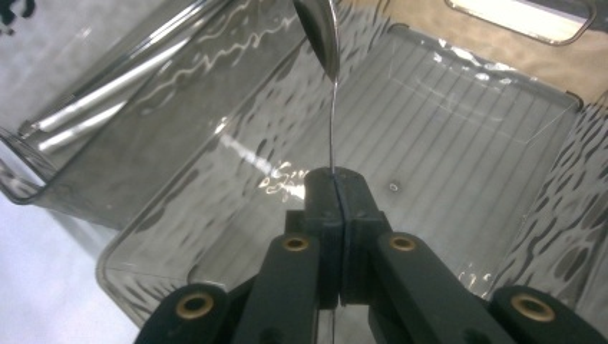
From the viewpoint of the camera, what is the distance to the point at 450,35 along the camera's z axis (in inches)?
9.35

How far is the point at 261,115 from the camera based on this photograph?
0.552 ft

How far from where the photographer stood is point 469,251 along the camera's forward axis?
18.4cm

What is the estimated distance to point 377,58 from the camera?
0.245 meters

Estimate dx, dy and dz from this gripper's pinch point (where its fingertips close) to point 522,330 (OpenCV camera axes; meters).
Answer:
(0.026, 0.019, -0.063)

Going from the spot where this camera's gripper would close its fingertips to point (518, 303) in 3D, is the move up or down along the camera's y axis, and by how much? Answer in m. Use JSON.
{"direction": "down", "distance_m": 0.016}

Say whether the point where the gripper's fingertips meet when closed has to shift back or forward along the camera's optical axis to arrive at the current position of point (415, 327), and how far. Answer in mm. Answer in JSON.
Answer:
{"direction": "back", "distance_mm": 61}

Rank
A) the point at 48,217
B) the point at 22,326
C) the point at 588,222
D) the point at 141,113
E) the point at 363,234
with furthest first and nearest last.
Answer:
1. the point at 48,217
2. the point at 22,326
3. the point at 141,113
4. the point at 588,222
5. the point at 363,234

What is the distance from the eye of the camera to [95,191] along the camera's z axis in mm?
168

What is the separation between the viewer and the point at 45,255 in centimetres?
21.3

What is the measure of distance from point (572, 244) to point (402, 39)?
186 millimetres

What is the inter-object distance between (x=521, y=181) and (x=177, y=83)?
0.713ft

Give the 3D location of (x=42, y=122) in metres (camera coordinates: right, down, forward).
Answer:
(-0.209, -0.040, 0.248)

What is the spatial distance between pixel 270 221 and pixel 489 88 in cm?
18.4

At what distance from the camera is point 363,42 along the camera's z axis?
230 mm

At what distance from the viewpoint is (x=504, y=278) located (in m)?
0.168

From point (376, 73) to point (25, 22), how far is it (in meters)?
0.260

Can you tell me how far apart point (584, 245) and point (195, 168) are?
163 millimetres

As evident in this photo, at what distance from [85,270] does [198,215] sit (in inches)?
4.14

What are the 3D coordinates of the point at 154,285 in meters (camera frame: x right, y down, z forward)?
(-0.071, 0.054, 0.148)

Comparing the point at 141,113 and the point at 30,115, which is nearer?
the point at 141,113

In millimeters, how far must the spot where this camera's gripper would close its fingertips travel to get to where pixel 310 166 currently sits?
104

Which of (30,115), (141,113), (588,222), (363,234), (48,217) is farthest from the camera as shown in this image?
(30,115)

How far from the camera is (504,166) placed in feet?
0.661

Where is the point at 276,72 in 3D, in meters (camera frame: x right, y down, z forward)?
(-0.014, -0.051, 0.159)

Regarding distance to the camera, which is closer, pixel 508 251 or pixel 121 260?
pixel 121 260

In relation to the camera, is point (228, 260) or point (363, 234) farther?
point (228, 260)
